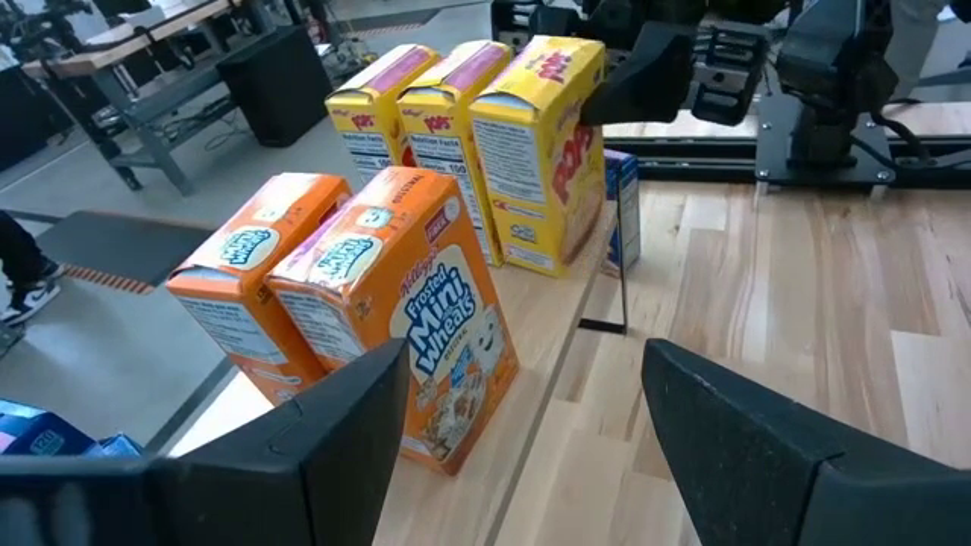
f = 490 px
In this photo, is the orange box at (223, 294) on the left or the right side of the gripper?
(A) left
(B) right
A
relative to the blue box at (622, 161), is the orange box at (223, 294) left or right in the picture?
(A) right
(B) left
B
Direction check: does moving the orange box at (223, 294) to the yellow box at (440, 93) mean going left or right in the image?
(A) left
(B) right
B
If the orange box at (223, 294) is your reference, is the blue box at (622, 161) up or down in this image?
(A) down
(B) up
B
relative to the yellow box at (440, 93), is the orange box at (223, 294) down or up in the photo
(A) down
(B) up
A
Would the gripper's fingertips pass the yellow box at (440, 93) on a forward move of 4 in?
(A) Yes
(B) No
B
